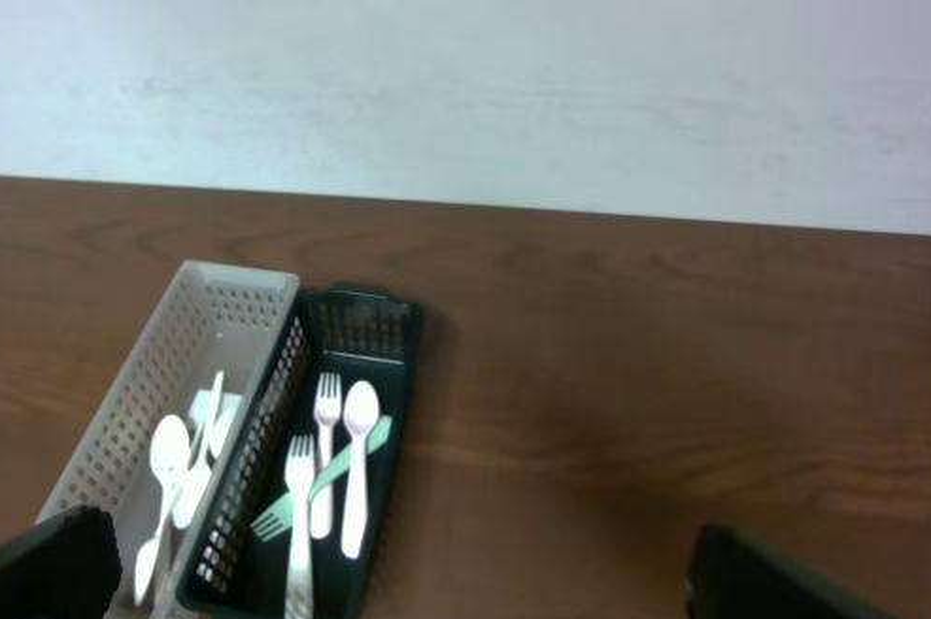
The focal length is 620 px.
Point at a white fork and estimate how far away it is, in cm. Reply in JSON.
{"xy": [325, 408], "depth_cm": 58.4}
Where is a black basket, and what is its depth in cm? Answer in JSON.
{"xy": [352, 329], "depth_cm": 60.4}
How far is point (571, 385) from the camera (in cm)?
60.1
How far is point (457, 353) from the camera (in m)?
0.63
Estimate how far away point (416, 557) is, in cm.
51.2
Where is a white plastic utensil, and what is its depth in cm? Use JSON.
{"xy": [170, 436], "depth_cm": 56.7}
